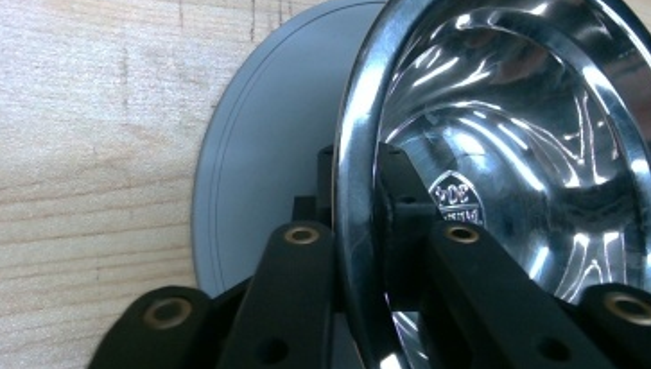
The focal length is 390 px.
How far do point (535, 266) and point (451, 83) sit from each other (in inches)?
2.88

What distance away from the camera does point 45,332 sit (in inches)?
3.40

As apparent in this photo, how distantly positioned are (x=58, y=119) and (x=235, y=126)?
0.041 m

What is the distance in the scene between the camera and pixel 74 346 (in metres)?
0.088

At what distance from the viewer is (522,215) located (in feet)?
0.435

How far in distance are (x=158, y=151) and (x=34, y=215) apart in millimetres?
30

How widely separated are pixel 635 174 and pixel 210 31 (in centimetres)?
13.5

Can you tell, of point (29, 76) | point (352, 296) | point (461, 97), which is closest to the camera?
point (352, 296)

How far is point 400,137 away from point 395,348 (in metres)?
0.064

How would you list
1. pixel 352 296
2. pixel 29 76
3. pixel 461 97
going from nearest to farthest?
1. pixel 352 296
2. pixel 29 76
3. pixel 461 97

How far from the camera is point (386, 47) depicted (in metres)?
0.070

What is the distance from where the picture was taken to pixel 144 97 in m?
0.102

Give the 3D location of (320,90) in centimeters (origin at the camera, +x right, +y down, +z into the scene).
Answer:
(-0.2, -2.9, 12.0)

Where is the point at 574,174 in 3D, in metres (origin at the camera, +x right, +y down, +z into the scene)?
(0.084, -0.003, 0.128)

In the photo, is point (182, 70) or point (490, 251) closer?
point (490, 251)

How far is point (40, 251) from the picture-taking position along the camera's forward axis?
88 mm

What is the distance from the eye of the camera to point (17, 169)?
89 millimetres

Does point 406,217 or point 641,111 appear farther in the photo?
point 641,111

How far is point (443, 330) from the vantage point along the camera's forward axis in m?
0.071

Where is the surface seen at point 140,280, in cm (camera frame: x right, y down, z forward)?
(-4.5, 2.4, 9.6)

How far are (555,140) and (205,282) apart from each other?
0.384 feet

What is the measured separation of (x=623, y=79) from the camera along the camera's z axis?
10.9cm

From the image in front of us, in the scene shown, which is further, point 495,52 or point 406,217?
point 495,52
